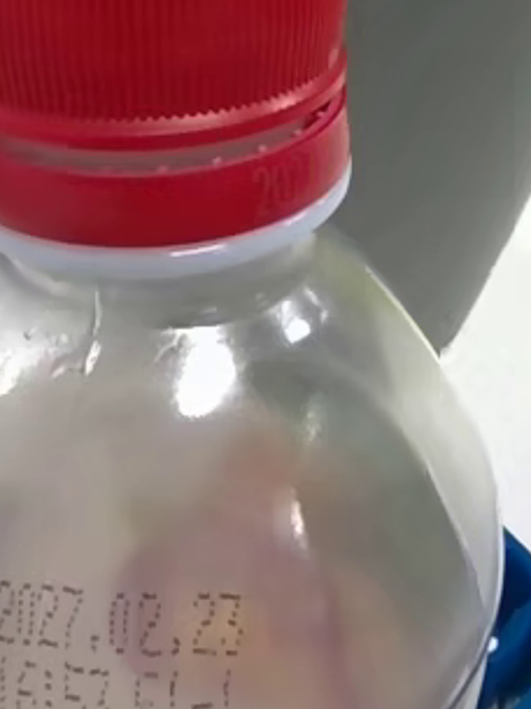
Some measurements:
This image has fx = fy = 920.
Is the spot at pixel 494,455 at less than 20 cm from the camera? no
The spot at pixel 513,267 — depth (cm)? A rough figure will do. 33 cm
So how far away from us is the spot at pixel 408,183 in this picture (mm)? 208 mm
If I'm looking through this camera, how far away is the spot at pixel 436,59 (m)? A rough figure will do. 0.17 m
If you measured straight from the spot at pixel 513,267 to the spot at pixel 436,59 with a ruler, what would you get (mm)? 172 mm
